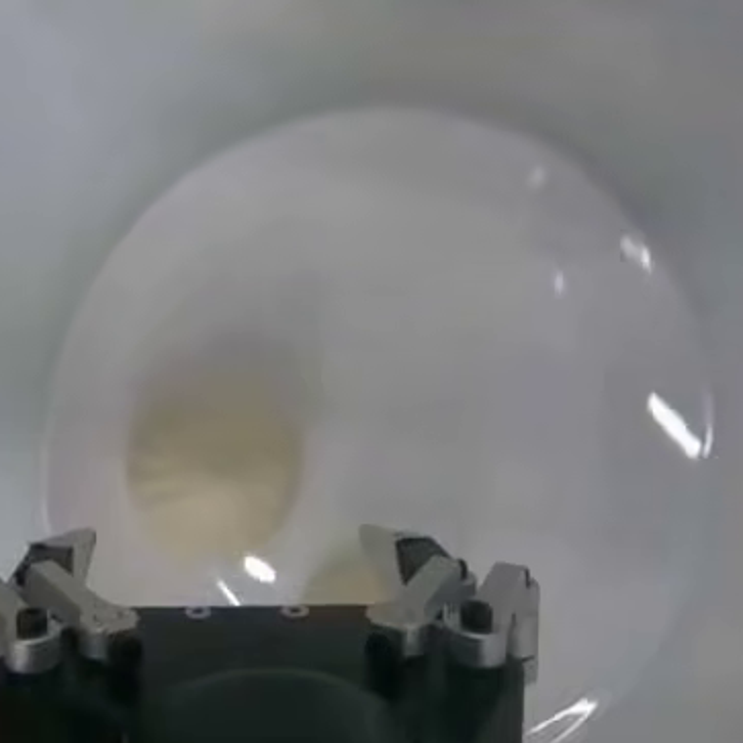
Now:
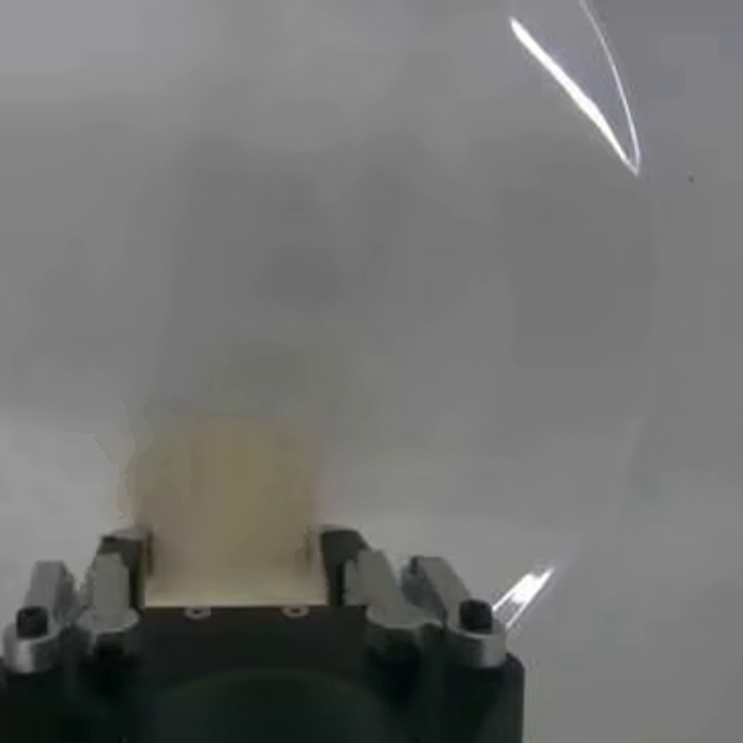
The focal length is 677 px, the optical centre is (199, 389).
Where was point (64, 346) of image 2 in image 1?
[275, 493]
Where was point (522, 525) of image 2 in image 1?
[604, 642]
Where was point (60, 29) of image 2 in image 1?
[290, 275]
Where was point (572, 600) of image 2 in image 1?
[642, 705]
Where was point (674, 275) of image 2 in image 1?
[733, 458]
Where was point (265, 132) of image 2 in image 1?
[428, 347]
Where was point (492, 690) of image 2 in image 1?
on the gripper
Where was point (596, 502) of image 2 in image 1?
[664, 629]
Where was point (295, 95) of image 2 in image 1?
[452, 322]
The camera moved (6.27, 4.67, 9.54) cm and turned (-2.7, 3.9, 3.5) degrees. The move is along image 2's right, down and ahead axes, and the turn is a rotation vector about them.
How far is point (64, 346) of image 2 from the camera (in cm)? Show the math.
Match in image 1: (275, 493)
Lens distortion: small
Without the rotation = (275, 493) rotated by (2.7, -3.9, -3.5) degrees = (233, 457)
Parallax in x = 233 − 64 = 169 px
Pixels from centre = 233 − 199 = 34 px
Depth = (focal length × move right − pixels from centre × move ahead) ÷ parallax = (677 × 6.27 − 34 × 9.54) ÷ 169 = (4244.79 − 324.36) ÷ 169 = 3920.43 ÷ 169 = 23.2 cm
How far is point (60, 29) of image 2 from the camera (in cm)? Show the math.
Match in image 1: (290, 275)
Lens distortion: small
Without the rotation = (290, 275) rotated by (2.7, -3.9, -3.5) degrees = (236, 239)
Parallax in y = 239 − 29 = 210 px
Pixels from centre = 239 − 389 = -150 px
Depth = (focal length × move down − pixels from centre × move ahead) ÷ parallax = (677 × 4.67 − (-150) × 9.54) ÷ 210 = (3161.59 − (-1431)) ÷ 210 = 4592.59 ÷ 210 = 21.9 cm
